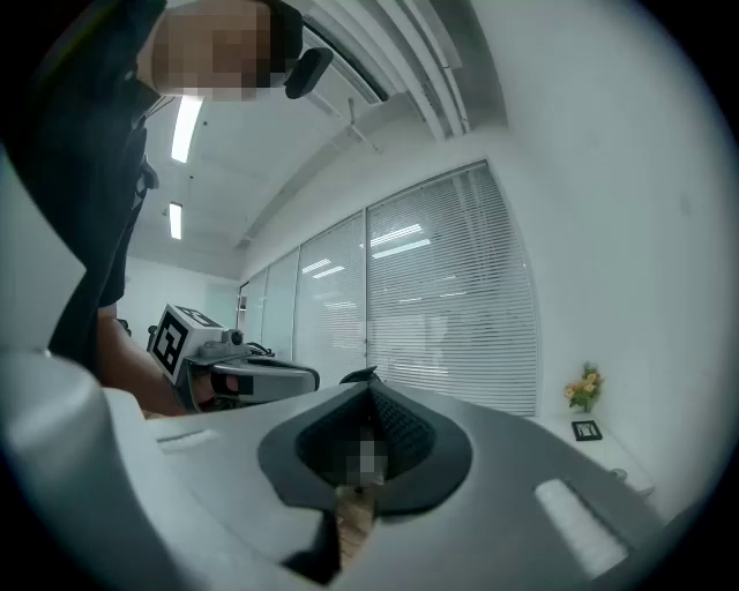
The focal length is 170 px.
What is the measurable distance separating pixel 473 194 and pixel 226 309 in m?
5.710

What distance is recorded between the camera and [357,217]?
172.6 centimetres

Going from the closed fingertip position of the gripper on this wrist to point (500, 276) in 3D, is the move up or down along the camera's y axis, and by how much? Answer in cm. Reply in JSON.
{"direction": "up", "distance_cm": 16.2}

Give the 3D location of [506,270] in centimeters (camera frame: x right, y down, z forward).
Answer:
(80.6, -14.2, 86.4)

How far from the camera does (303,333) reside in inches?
77.92

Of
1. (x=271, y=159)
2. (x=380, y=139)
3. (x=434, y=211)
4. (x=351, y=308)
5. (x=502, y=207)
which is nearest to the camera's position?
(x=502, y=207)

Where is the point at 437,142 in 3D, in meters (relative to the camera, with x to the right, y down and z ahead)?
(0.633, -1.406, 1.248)

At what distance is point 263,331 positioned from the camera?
2.764 meters

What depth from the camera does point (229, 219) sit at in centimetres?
325.9

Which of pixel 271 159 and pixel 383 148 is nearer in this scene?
pixel 383 148

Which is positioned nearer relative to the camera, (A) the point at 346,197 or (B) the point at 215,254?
(A) the point at 346,197

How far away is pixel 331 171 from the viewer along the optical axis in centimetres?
227.5

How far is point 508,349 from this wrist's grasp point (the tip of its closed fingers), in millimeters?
1067

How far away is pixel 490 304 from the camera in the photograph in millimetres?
898

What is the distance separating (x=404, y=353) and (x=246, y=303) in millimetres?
4087

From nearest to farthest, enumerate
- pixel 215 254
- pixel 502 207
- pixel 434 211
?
pixel 502 207 < pixel 434 211 < pixel 215 254

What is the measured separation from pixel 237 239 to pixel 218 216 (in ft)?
3.481

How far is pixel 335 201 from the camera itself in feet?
6.616

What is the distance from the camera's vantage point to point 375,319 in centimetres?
137.7

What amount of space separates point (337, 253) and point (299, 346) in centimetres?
119.2

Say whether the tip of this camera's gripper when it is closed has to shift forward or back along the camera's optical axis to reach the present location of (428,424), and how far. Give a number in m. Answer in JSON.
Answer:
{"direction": "back", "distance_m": 0.049}

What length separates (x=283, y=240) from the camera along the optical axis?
2.807m

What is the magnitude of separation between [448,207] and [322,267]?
140.6 cm

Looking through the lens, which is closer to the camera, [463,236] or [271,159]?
[463,236]

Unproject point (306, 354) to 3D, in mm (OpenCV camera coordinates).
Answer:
(-700, 682, 1871)

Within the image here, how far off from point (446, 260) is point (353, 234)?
3.187 feet

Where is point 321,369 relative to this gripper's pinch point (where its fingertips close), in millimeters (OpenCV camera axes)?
(-469, 713, 1569)
